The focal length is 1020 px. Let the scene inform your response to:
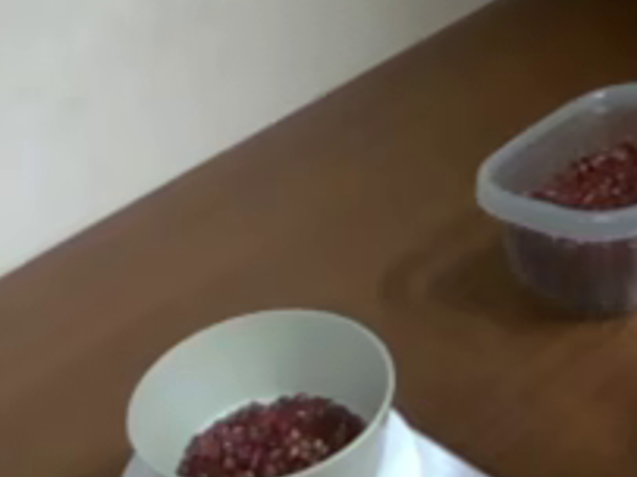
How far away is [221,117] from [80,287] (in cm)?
21.7

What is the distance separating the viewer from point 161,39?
81.3 centimetres

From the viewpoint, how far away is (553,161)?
647 mm

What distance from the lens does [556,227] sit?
1.815 ft

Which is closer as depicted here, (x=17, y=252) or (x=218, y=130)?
(x=17, y=252)

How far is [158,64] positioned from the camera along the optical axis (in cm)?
81.9

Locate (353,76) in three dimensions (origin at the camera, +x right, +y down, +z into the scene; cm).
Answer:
(3.0, -15.1, 96.8)

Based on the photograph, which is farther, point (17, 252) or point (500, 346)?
point (17, 252)

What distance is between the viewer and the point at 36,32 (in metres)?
0.739

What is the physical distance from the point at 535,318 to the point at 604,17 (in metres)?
0.482

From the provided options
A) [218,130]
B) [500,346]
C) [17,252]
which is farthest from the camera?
[218,130]

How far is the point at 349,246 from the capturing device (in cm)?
71.5

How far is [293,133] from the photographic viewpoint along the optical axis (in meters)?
0.893

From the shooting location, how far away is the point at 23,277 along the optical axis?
75.9cm

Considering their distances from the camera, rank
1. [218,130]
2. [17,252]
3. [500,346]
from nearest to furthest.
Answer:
[500,346]
[17,252]
[218,130]

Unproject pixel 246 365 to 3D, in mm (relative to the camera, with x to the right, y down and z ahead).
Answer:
(-37, 63, 503)

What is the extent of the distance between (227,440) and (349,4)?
56.1 cm

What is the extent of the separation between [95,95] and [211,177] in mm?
122

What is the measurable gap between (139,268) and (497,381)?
296 millimetres

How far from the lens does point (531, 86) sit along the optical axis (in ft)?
2.905

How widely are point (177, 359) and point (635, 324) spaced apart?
0.262 meters

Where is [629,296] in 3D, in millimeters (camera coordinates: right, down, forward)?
(170, 32, 579)
